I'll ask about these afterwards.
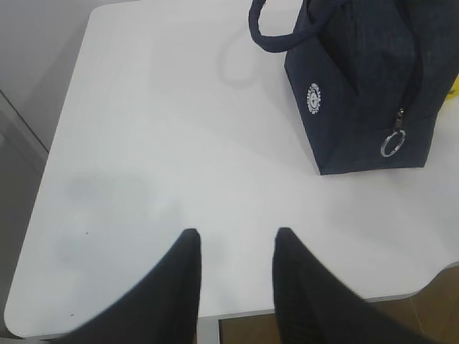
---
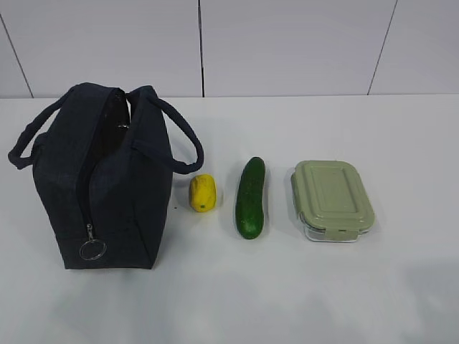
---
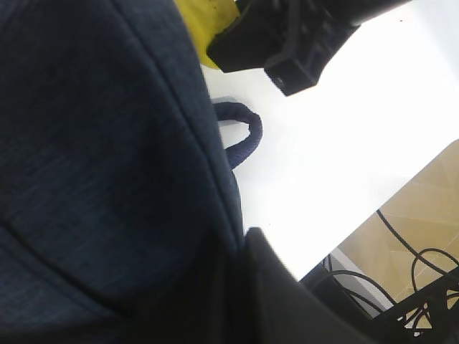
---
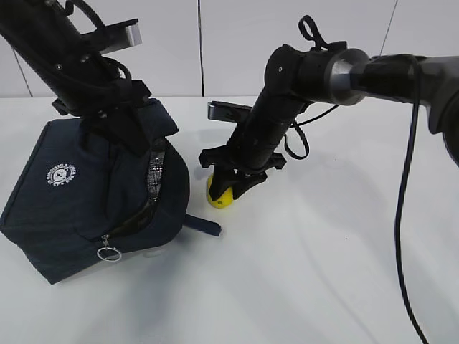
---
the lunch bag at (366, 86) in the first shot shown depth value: 30.9 cm
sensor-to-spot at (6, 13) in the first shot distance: 59.3 cm
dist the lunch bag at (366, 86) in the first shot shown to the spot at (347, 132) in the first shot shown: 5.2 cm
